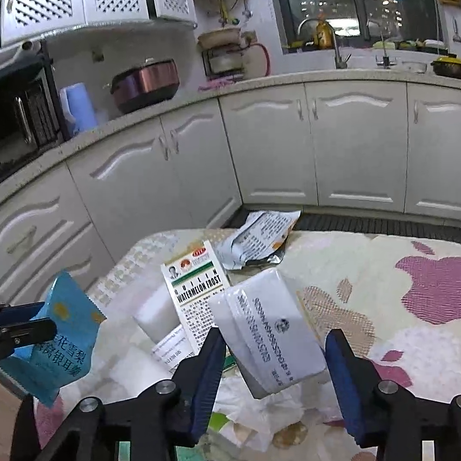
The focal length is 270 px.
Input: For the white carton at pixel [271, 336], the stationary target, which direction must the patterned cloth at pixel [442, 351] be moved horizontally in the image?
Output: left
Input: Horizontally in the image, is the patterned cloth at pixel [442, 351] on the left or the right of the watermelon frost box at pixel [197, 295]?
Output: right
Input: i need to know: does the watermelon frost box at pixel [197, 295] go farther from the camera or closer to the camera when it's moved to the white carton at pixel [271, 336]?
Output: closer
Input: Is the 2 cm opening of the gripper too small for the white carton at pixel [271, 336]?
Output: yes
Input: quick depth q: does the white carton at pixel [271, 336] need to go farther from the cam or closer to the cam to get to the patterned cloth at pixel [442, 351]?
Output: farther
